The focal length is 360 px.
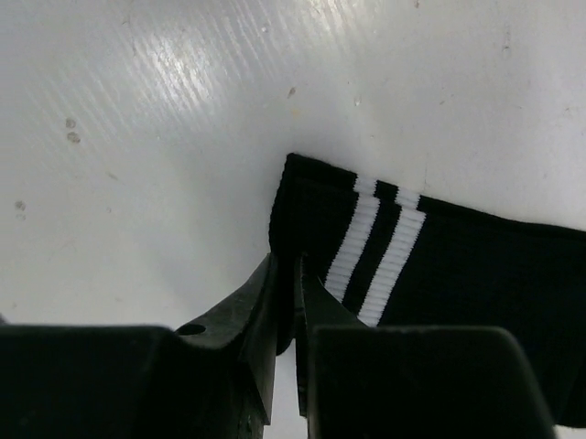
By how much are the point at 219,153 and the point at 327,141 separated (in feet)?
0.136

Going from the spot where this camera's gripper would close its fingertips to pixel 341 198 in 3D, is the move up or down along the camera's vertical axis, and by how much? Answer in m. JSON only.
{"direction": "up", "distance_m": 0.026}

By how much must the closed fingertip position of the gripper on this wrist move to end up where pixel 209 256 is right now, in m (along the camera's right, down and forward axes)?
(-0.034, -0.002, 0.006)

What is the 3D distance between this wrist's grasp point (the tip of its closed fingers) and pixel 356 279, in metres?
0.032

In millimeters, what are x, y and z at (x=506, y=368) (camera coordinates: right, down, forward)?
(18, 13, 31)

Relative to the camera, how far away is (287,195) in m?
0.142

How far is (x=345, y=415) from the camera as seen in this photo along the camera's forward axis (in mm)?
33

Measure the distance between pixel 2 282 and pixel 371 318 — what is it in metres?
0.166

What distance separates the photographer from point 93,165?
5.47 inches

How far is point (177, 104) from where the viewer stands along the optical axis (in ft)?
0.430

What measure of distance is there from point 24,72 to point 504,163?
7.16 inches

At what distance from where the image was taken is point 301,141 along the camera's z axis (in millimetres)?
137

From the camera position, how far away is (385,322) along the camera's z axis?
16.6 cm

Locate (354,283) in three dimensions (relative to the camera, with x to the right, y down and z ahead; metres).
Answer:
(0.024, 0.029, 0.158)

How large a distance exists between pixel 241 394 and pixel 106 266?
0.109 metres

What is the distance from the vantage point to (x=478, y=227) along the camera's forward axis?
0.491 feet

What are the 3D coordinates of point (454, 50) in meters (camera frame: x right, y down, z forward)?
(0.054, -0.059, 0.126)

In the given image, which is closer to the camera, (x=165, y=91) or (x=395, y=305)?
(x=165, y=91)

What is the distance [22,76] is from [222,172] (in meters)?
0.077

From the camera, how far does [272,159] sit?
13.9cm

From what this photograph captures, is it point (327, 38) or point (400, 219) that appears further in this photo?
point (400, 219)

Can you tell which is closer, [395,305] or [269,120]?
[269,120]

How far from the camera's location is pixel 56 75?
127 millimetres

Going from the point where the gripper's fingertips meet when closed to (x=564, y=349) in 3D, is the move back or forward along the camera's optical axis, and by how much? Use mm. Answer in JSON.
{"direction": "forward", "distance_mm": 23}

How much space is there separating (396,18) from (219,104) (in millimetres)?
69
